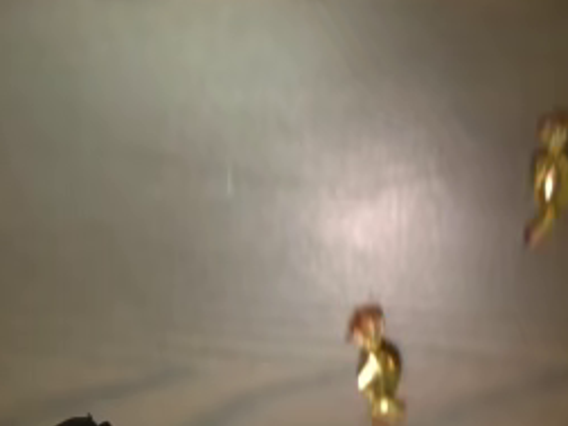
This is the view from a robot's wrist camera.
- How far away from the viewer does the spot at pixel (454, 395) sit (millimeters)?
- 363mm.
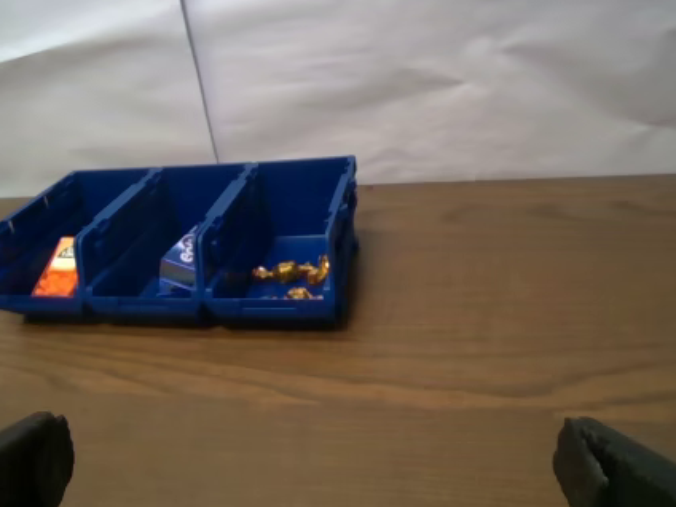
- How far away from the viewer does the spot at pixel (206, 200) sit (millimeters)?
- 513mm.
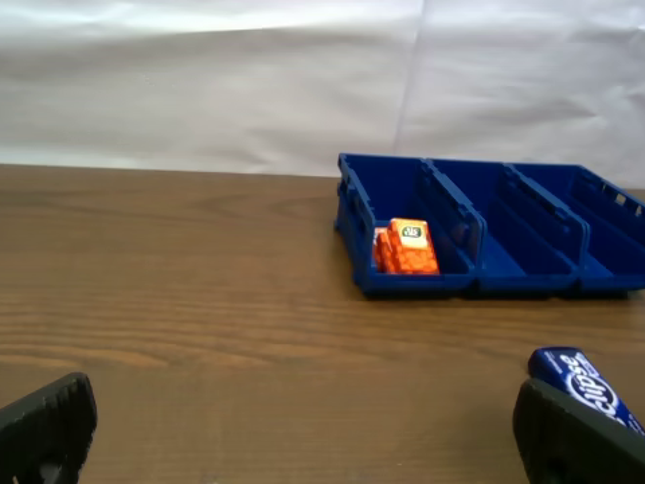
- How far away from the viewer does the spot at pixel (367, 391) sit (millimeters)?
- 310mm.
